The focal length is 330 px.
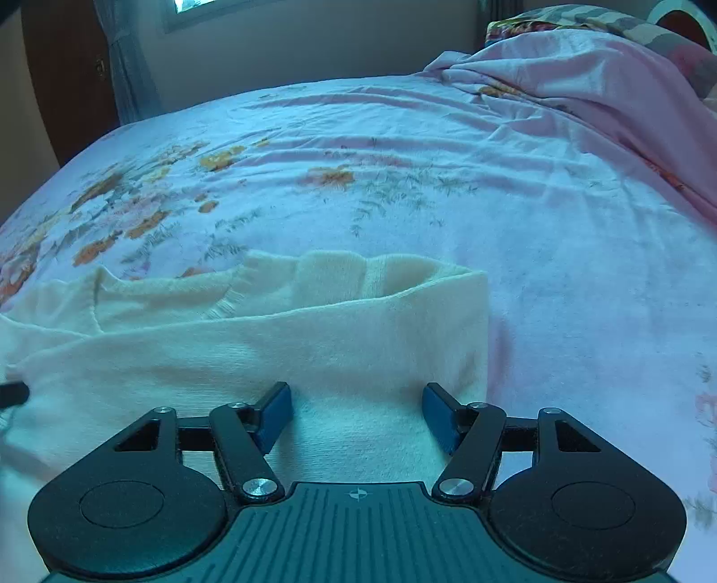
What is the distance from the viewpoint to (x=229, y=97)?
2.694 ft

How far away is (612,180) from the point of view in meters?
0.290

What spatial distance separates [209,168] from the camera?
1.247ft

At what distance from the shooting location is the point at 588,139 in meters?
0.348

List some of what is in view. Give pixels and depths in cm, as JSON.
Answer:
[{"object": "sweater", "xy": [314, 341], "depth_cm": 17.1}, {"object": "bunched pink blanket", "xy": [583, 76], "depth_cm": 32.9}, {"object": "bedsheet", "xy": [448, 180], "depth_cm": 29.0}]

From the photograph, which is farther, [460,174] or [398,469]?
[460,174]

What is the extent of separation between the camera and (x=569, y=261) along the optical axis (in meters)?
0.209

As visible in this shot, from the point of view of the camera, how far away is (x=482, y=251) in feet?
0.719

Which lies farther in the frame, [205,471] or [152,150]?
[152,150]

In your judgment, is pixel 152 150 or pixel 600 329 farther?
pixel 152 150

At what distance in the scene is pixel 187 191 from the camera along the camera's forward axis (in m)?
0.341

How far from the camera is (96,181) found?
1.573ft

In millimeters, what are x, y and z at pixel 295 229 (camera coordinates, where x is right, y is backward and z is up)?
(-48, -252, 62)

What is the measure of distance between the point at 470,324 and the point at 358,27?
1656 millimetres

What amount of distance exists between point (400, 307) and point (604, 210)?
0.254 metres

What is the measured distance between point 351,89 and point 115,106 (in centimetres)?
171.5

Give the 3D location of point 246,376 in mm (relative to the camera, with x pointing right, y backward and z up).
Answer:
(-56, -161, -34)

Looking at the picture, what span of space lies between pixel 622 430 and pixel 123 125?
2.190m
